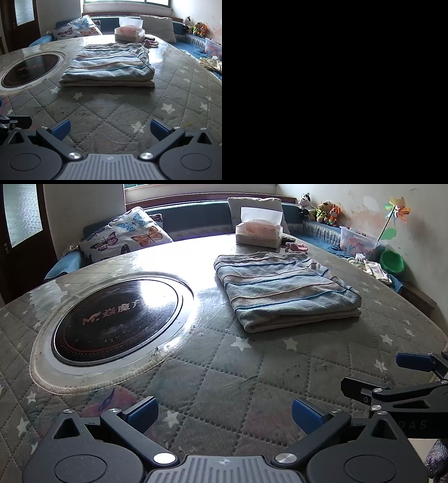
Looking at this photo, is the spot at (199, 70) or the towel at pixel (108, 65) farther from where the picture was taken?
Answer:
the spot at (199, 70)
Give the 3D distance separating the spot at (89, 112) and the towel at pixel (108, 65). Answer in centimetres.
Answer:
12.4 centimeters
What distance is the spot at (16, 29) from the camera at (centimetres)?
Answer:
174.2 centimeters
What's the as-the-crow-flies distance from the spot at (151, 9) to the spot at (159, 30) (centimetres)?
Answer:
101.0 centimeters
